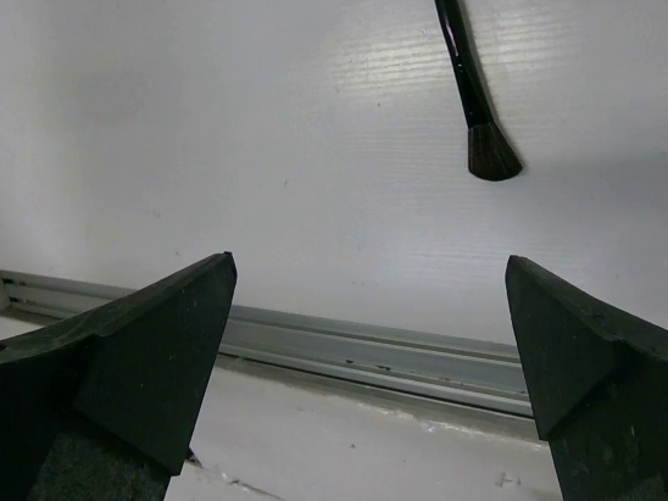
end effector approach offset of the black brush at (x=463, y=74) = 14.0 centimetres
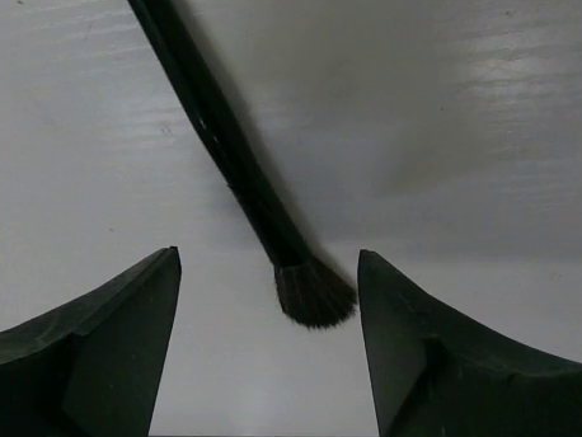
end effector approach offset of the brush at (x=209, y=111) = 2.6 centimetres
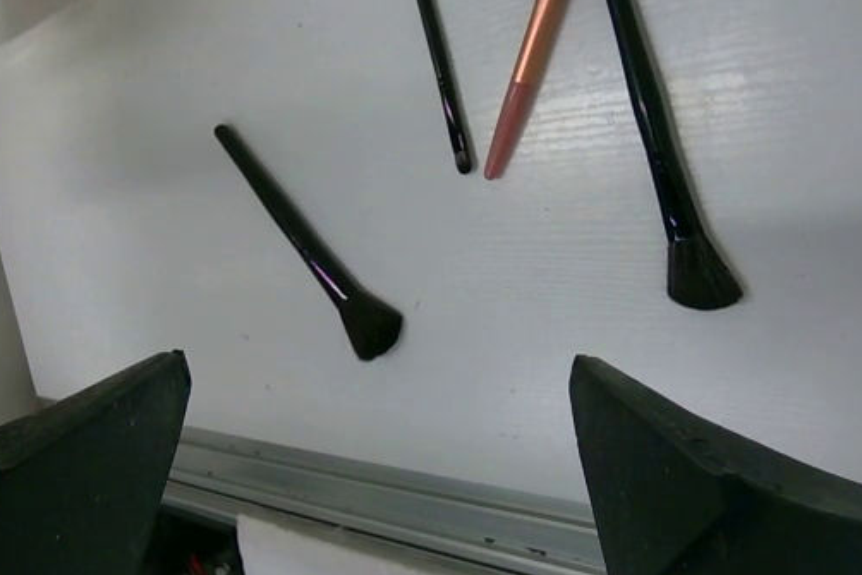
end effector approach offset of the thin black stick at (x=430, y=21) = 23.7 centimetres
